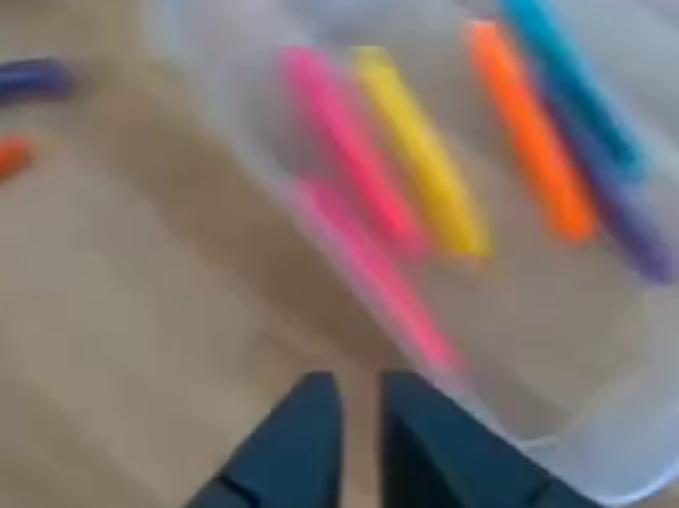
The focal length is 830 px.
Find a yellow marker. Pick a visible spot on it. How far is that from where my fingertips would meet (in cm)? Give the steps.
Where the fingertips would meet: at (365, 403), depth ~ 10.9 cm
Yellow marker: at (419, 149), depth ~ 29.3 cm
Ahead = object depth - fingertip depth = 29.3 - 10.9 = 18.4 cm
Right of the fingertips ~ 3.7 cm
Down from the fingertips ~ -5.8 cm
Distance = sqrt(ahead**2 + right**2 + down**2) = sqrt(18.4**2 + 3.7**2 + (-5.8)**2) = 19.6 cm
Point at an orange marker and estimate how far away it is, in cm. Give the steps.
Location: (534, 136)
Edges: (481, 22), (583, 242)
Size in the image = sqrt((583 - 481)**2 + (242 - 22)**2) = 242 px
Actual size ~ 8.7 cm
Distance from the camera = focal length * actual size / size in the image = 830 * 8.7 / 242 = 29.8 cm
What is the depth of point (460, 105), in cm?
30.8
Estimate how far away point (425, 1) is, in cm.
31.7
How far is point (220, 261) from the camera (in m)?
0.302
